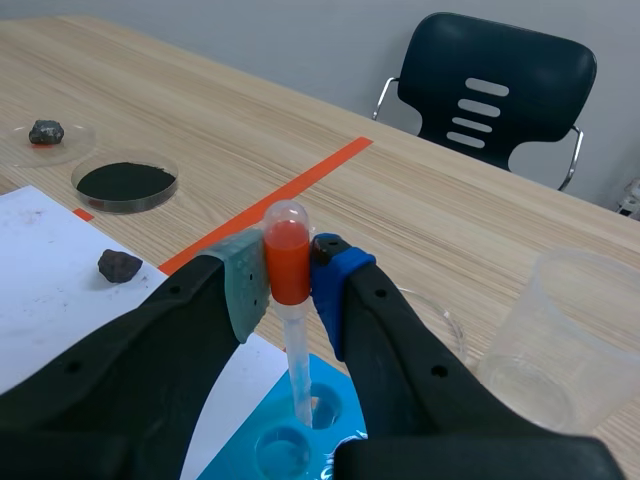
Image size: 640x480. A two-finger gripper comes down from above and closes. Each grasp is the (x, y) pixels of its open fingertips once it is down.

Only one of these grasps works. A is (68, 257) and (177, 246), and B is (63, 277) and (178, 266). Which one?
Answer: B

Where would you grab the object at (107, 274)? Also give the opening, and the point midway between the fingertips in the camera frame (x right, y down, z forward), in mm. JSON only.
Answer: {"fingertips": [[85, 282], [159, 263]], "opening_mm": 50, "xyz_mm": [-144, 25, 277]}

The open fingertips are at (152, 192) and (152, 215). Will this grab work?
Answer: Yes

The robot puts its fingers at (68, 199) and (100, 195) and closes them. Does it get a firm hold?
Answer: Yes

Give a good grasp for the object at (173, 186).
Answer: [[110, 228], [147, 189]]

